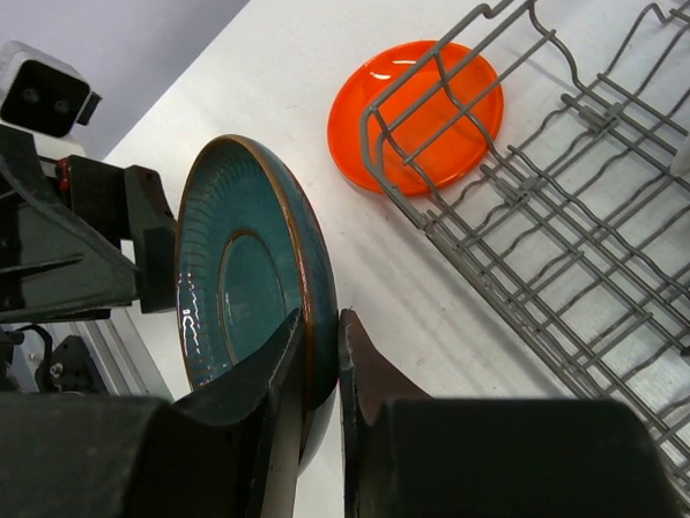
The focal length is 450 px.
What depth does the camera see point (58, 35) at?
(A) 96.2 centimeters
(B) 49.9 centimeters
(B)
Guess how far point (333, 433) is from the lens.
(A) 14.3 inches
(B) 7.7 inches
(A)
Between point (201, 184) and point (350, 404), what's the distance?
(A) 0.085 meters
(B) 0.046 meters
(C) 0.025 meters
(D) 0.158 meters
(D)
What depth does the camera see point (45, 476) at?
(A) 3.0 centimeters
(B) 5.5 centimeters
(A)
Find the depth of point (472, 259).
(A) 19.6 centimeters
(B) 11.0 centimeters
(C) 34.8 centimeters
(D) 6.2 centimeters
(C)
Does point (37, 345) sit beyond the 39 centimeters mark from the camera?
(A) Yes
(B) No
(A)
